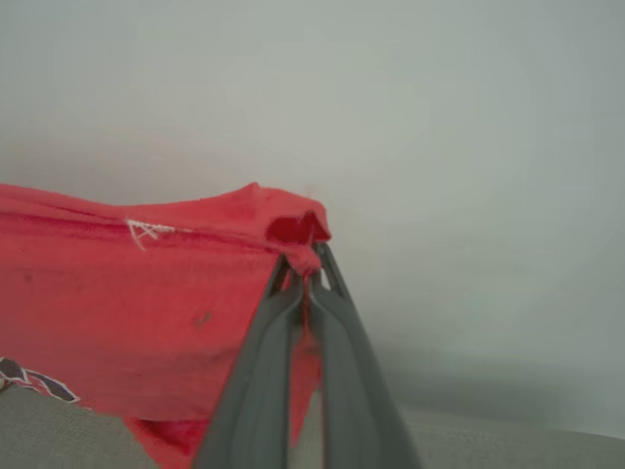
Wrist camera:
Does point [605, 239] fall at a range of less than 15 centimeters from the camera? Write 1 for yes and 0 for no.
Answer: 0
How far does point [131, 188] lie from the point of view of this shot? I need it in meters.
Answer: It's about 0.282 meters away.
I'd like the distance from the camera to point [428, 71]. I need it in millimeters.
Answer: Around 199 millimeters.
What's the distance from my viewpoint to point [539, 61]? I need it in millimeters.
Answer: 188 millimeters.
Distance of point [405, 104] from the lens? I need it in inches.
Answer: Maybe 8.4 inches.
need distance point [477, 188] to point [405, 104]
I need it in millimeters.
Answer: Somewhere around 87 millimeters.
